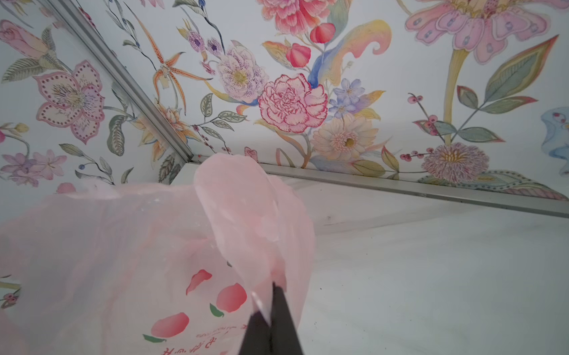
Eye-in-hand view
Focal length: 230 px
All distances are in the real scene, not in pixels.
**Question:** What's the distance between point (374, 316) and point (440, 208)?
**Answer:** About 0.206m.

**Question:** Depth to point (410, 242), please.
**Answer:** About 0.391m.

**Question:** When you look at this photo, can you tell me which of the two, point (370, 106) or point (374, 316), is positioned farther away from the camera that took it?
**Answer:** Point (370, 106).

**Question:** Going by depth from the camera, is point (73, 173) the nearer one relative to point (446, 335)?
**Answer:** No.

